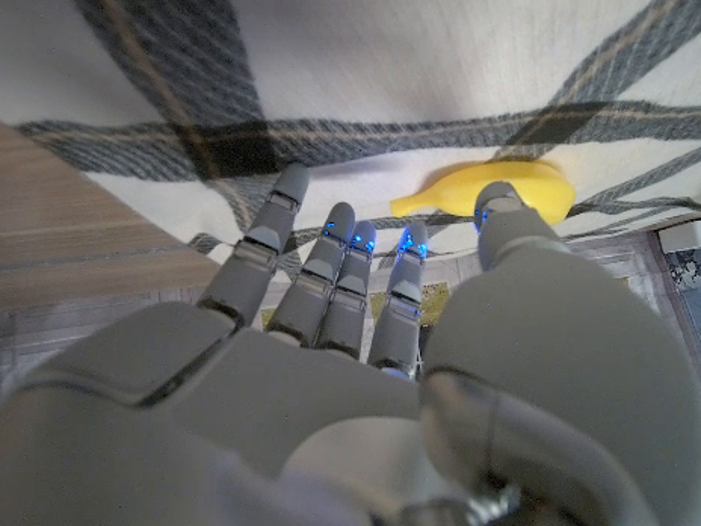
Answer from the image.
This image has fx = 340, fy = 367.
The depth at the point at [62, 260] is 339mm.
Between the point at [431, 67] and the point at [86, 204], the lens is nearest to the point at [431, 67].
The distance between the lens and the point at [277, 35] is 109mm.
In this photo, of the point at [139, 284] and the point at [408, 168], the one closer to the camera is the point at [408, 168].
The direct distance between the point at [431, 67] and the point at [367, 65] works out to 24mm.
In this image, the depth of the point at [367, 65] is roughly 124mm.
